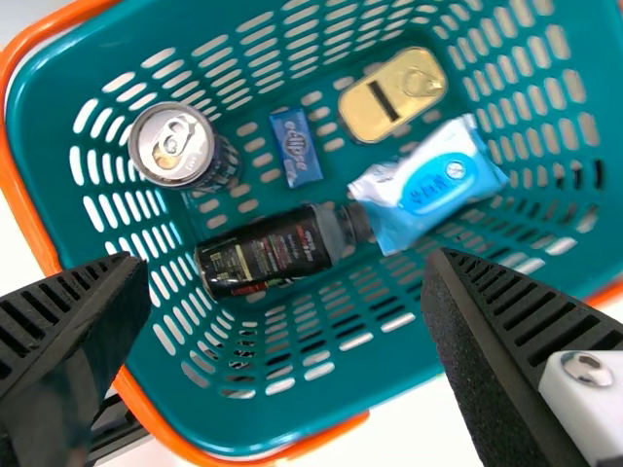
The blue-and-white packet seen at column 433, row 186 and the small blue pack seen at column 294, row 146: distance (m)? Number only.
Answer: 0.138
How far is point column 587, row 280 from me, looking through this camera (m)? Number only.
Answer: 0.228
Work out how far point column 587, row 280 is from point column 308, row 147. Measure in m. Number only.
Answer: 0.249
